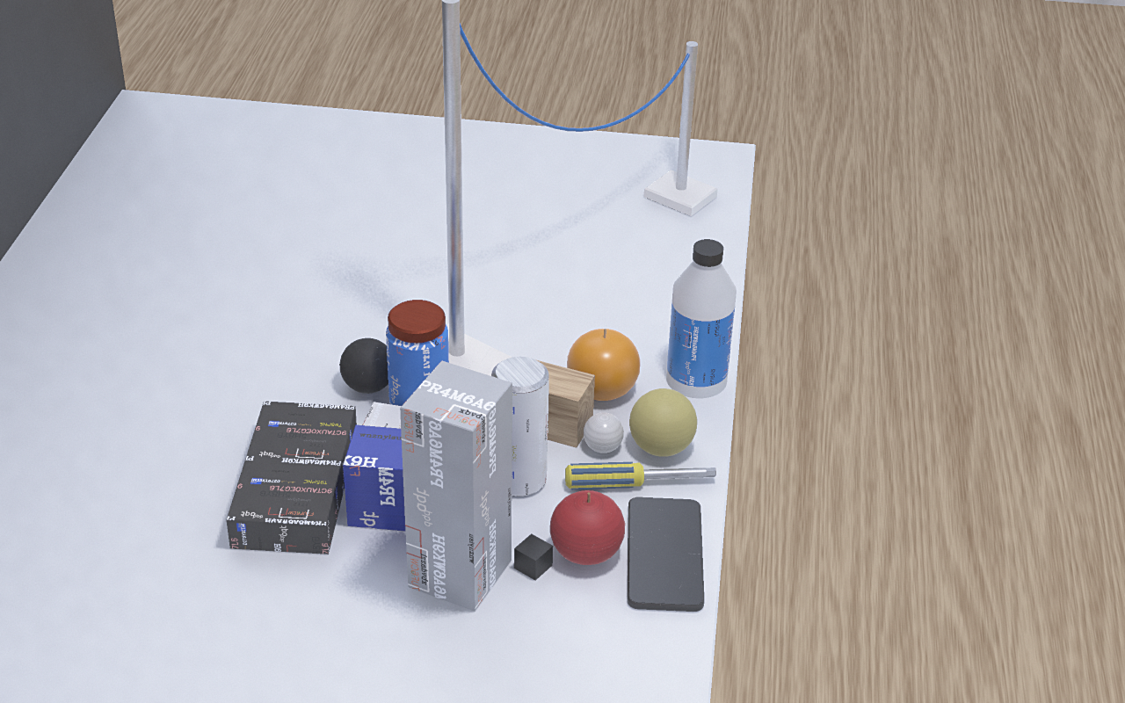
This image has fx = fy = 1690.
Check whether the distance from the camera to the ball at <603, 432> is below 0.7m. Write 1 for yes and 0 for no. 0
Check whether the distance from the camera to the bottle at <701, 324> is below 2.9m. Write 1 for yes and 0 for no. 1
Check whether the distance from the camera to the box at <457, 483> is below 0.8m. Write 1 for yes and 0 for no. 0
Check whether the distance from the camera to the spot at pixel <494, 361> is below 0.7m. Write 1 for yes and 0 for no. 0
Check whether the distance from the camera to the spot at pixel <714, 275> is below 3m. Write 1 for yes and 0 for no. 1
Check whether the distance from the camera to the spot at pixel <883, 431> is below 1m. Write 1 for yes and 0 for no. 0
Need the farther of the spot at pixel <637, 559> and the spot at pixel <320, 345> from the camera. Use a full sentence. Of the spot at pixel <637, 559> and the spot at pixel <320, 345>, the one sitting further away is the spot at pixel <320, 345>.
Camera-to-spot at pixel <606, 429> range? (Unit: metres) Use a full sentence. Looking through the camera, the spot at pixel <606, 429> is about 1.64m away.
